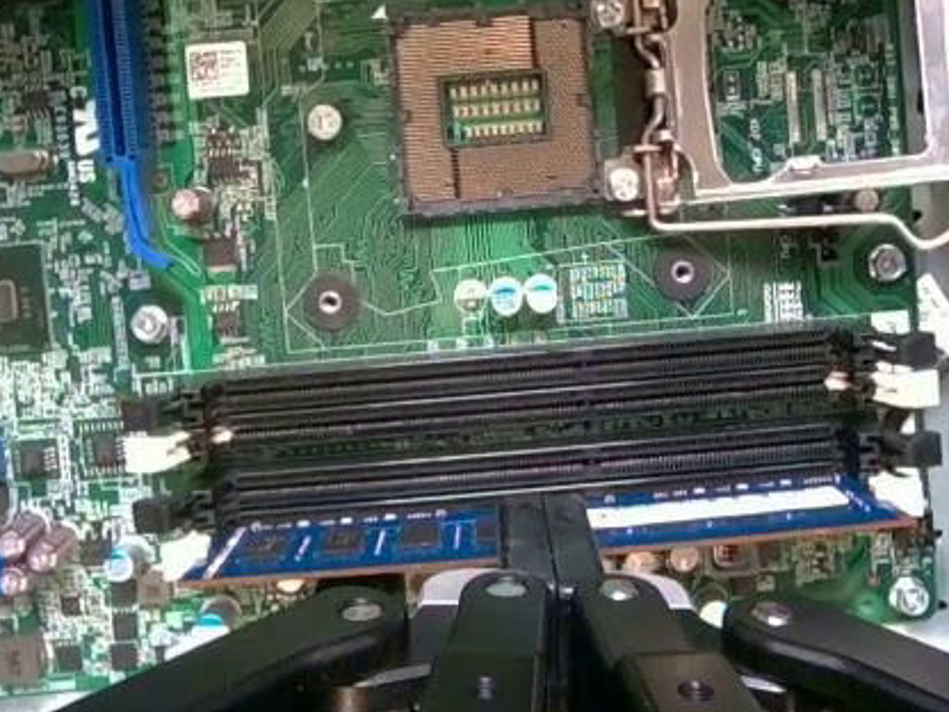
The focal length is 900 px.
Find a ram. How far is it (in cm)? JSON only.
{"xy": [361, 541], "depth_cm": 17.5}
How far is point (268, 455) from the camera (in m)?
0.188
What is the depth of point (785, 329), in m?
0.187
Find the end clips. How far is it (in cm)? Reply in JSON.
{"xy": [897, 494], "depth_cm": 17.3}
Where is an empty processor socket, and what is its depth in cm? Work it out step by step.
Pixel: (489, 108)
Edge pixels: (488, 16), (501, 208)
Span in pixels = √((501 - 488)² + (208 - 16)²) = 192 px
True span ≈ 4.0 cm
Distance = focal length × true span / span in pixels = 900 × 4.0 / 192 = 18.8 cm
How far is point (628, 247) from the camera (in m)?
0.190
